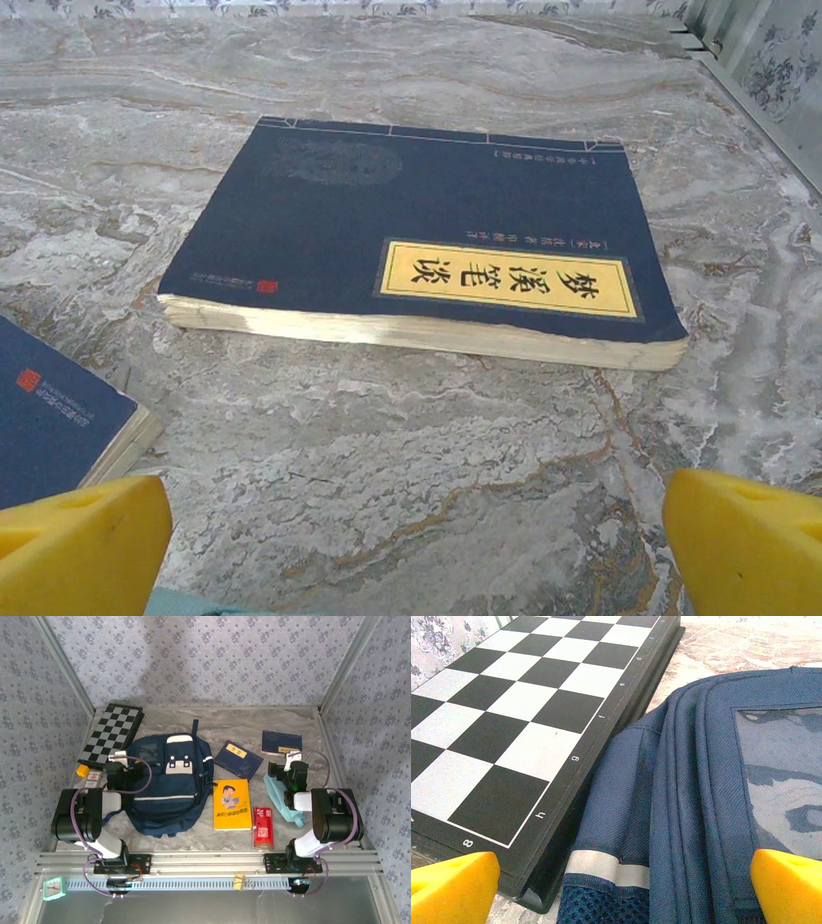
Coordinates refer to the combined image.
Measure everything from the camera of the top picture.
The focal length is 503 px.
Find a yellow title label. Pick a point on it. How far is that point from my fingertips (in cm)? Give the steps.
Where the fingertips would meet: pixel (418, 498), depth ≈ 9.3 cm
Yellow title label: pixel (424, 251), depth ≈ 19.7 cm
Ahead = object depth - fingertip depth = 19.7 - 9.3 = 10.4 cm
Right of the fingertips ≈ 0.4 cm
Down from the fingertips ≈ -5.8 cm
Distance = sqrt(ahead^2 + right^2 + down^2) = sqrt(10.4^2 + 0.4^2 + (-5.8)^2) = 11.9 cm
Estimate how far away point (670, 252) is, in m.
0.217
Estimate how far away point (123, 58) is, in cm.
31.2
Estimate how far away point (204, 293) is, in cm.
17.7
